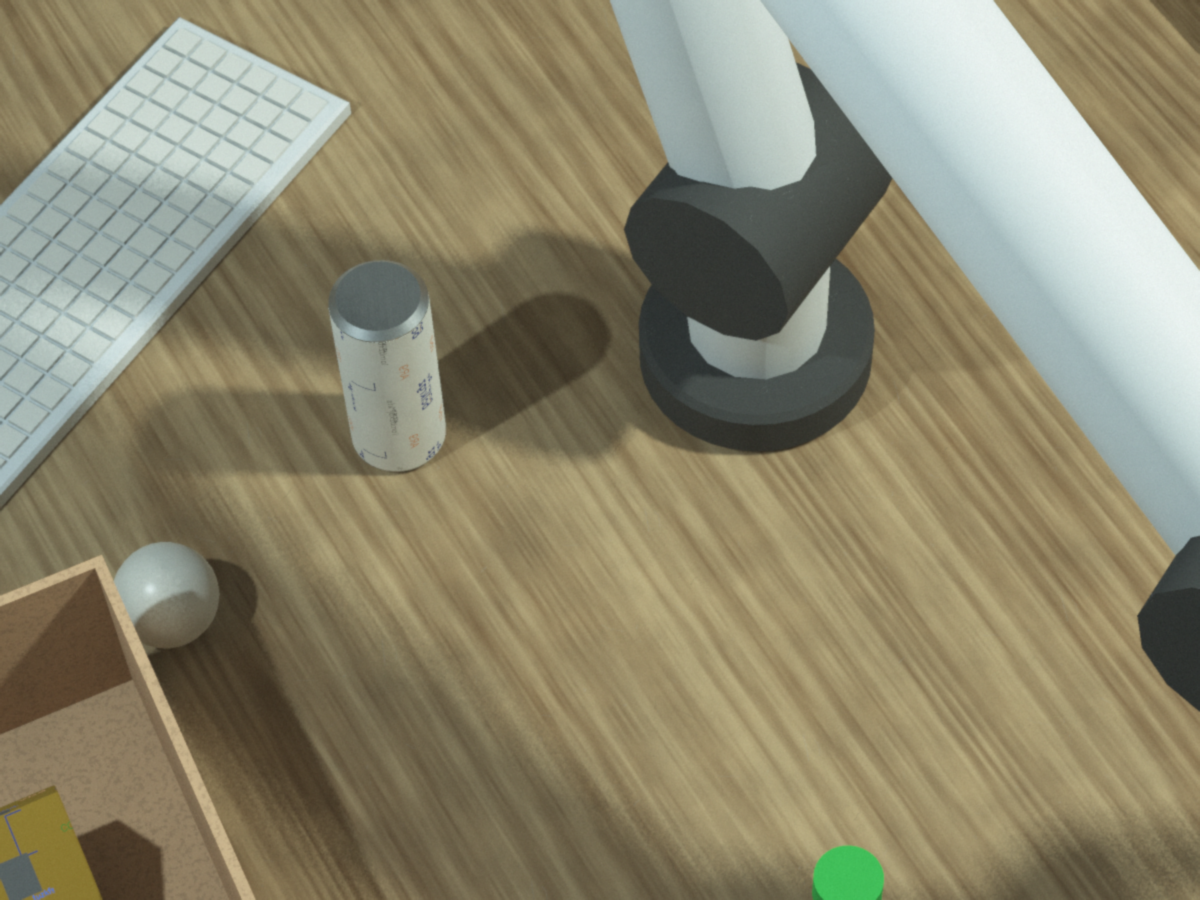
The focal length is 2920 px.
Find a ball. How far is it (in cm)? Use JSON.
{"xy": [168, 593], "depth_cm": 153.2}
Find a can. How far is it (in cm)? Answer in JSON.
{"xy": [388, 364], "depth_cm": 154.1}
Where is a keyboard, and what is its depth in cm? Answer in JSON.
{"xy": [137, 222], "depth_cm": 171.2}
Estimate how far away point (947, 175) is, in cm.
120.2
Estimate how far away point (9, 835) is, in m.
1.423
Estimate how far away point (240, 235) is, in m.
1.722
